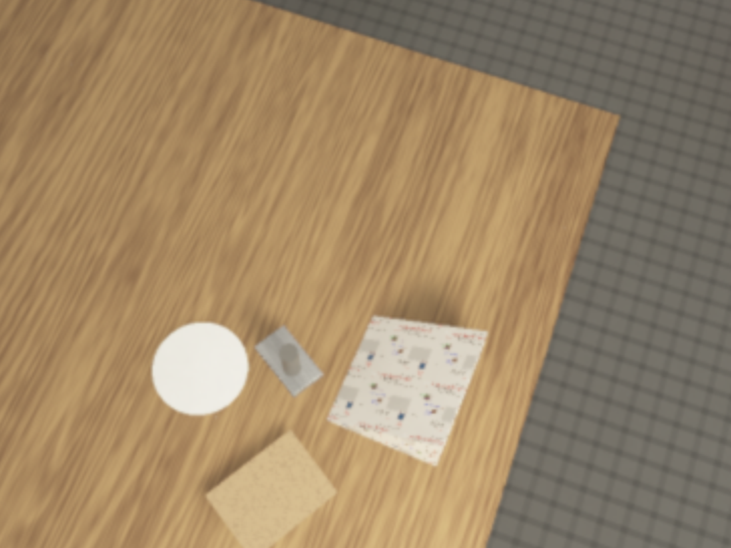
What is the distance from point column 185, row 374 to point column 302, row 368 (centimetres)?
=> 11.3
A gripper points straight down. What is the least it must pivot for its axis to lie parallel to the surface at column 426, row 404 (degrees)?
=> 54
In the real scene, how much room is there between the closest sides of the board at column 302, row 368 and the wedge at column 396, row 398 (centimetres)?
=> 2.1
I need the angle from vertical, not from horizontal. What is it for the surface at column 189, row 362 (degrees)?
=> 90
